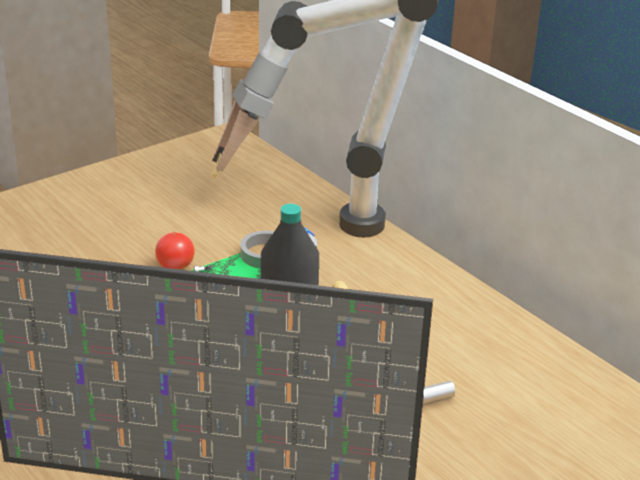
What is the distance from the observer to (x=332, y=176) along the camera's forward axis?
8.185 ft

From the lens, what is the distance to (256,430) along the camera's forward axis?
1.385 meters

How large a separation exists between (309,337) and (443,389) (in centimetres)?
53.4

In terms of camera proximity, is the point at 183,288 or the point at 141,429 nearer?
the point at 183,288

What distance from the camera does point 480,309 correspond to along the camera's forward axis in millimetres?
2002

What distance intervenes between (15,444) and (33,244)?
73.5 centimetres

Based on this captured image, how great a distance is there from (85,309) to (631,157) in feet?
3.049

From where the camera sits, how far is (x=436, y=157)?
2194mm

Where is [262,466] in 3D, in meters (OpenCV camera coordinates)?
(-0.071, 0.280, 1.415)

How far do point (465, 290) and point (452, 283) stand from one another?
30 mm

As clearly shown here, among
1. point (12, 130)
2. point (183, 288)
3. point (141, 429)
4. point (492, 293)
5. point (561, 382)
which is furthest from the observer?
point (12, 130)

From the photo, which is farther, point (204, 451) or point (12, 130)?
point (12, 130)

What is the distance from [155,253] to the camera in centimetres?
205.3

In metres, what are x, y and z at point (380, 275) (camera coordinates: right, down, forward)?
(0.110, 0.065, 2.083)

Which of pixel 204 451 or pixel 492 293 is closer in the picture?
pixel 204 451

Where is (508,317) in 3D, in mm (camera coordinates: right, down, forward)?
(327, 134, 1984)

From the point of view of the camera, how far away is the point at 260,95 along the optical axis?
2.128 meters

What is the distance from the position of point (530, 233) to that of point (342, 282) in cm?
35.0

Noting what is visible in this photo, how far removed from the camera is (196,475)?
4.728ft

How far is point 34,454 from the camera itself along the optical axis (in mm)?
1468

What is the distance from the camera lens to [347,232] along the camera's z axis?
7.193ft

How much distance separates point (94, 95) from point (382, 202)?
5.281 ft

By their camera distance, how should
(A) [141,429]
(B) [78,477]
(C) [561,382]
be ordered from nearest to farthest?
(A) [141,429] → (B) [78,477] → (C) [561,382]
